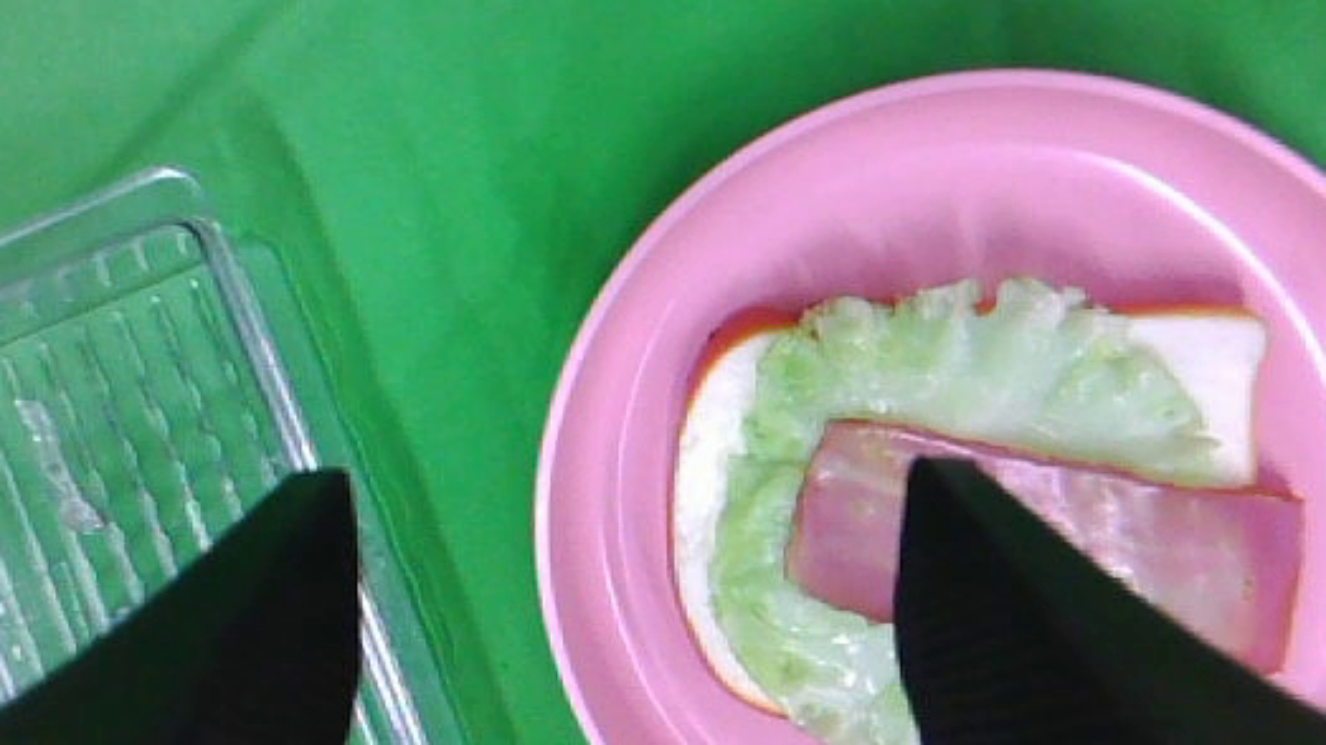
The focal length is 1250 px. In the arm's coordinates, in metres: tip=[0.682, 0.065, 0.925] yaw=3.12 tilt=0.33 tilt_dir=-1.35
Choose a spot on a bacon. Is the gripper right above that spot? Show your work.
Bacon: at (1215, 556)
Spot straight below the gripper: (667, 325)
Offset right in the image: about 0.120 m
Offset up in the image: about -0.044 m
Image right, in the arm's axes = (cos(yaw), sin(yaw)) = (cos(3.12), sin(3.12)) = (-1.000, 0.022)
Image up, in the arm's axes = (-sin(yaw), cos(yaw)) = (-0.022, -1.000)
Move = offset right * image right + offset up * image up = 0.120 * (-1.000, 0.022) + (-0.044) * (-0.022, -1.000) = (-0.119, 0.047) m
Target = tip + move = (0.682, 0.065) + (-0.119, 0.047) = (0.563, 0.112) m
Distance to move = sqrt((-0.119)^2 + 0.047^2) = 0.128 m
Lined up (within 0.02 m)? 0.128 >= 0.02, so no
